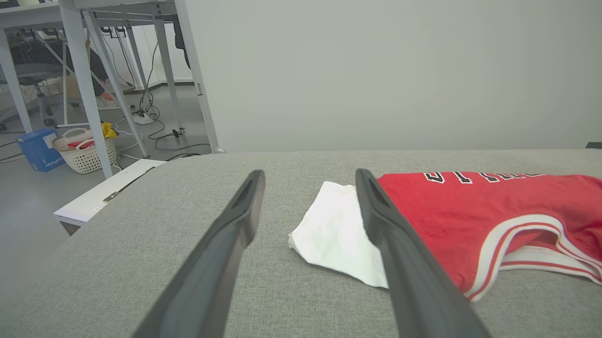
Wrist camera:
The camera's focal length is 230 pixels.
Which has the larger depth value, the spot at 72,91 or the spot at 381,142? The spot at 72,91
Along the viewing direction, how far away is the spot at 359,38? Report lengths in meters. 0.563 m
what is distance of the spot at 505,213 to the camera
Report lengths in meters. 0.235 m
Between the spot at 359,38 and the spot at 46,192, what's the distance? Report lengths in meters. 1.516 m
